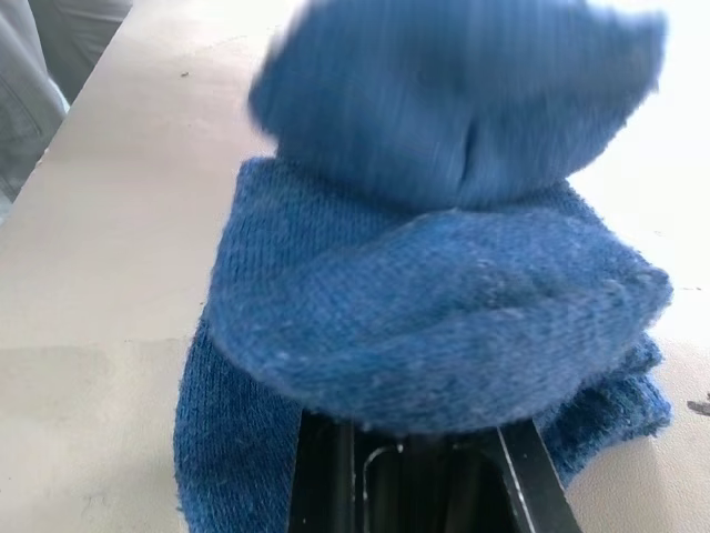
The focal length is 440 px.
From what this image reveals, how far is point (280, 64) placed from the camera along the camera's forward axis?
0.195 ft

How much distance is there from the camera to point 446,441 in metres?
0.06

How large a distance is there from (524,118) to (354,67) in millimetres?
26

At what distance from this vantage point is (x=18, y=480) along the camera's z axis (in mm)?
86

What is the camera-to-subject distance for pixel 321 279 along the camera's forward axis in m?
0.06

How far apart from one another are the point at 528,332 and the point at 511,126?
0.100 ft

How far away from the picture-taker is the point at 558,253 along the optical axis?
0.06 metres

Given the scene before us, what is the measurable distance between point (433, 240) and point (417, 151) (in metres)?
0.01

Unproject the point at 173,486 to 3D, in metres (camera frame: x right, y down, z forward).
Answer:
(-0.035, 0.045, 0.087)

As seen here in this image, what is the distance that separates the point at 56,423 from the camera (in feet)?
0.30

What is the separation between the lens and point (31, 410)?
0.308 ft

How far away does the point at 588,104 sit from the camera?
0.211 ft

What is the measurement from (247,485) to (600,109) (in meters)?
0.08

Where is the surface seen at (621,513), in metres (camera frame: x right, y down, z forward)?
(0.052, 0.047, 0.083)

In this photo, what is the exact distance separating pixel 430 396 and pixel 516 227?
29 millimetres

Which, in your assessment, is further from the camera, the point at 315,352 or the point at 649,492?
the point at 649,492

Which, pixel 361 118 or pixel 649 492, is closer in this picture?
pixel 361 118

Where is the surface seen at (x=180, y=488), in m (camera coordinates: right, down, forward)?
(-0.029, 0.039, 0.076)

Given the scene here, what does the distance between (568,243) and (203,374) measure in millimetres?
62

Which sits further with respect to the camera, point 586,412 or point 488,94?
point 586,412

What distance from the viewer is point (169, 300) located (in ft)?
0.36
